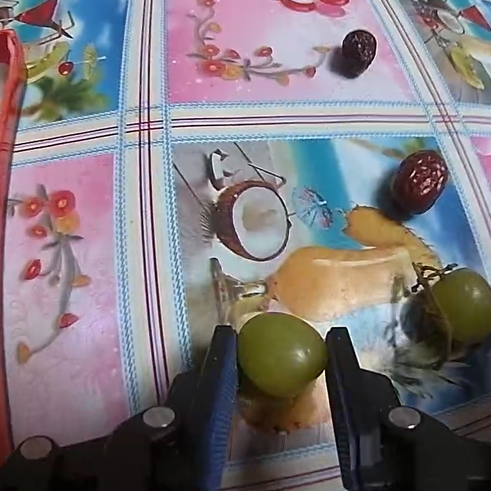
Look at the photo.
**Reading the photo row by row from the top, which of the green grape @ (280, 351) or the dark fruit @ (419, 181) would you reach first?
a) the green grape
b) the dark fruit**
b

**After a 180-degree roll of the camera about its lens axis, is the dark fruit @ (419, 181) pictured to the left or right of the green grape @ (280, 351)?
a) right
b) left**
b

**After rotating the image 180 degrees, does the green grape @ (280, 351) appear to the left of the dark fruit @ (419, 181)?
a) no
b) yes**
a

